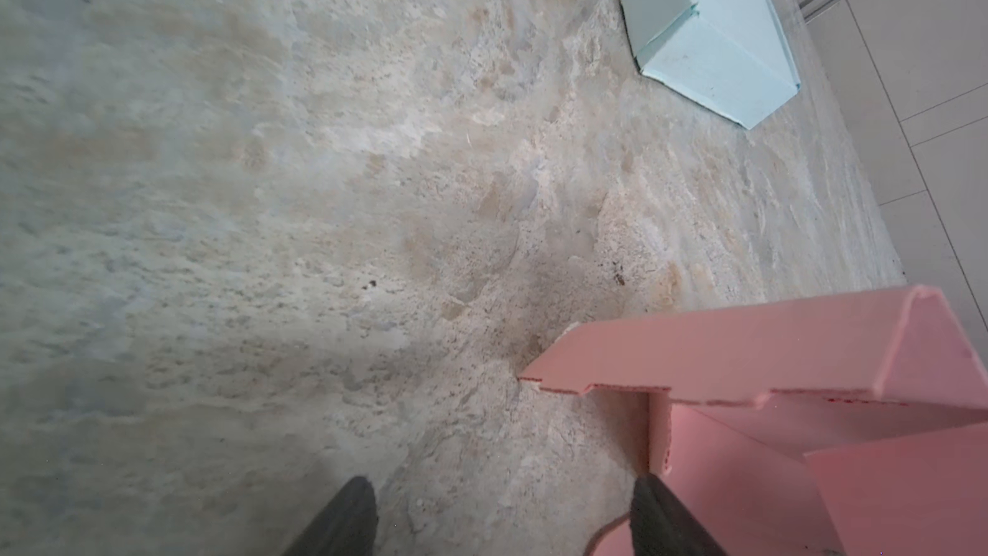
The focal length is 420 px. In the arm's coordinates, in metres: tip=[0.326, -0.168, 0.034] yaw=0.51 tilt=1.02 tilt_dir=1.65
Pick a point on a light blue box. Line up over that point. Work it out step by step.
Light blue box: at (699, 12)
Where the gripper would land: (438, 492)
Offset right in the image ≈ 0.123 m
Offset up in the image ≈ 0.219 m
Image right, in the arm's axes = (cos(yaw), sin(yaw)) = (cos(0.51), sin(0.51)) = (0.873, 0.488)
Image up, in the arm's axes = (-sin(yaw), cos(yaw)) = (-0.488, 0.873)
Move = offset right × image right + offset up × image up = 0.123 × (0.873, 0.488) + 0.219 × (-0.488, 0.873) = (0.001, 0.251) m
Goal = tip + move = (0.326, -0.168) + (0.001, 0.251) = (0.327, 0.083) m
Length of the move = √(0.001² + 0.251²) = 0.251 m
Lined up already (within 0.02 m)? 0.251 ≥ 0.02, so no
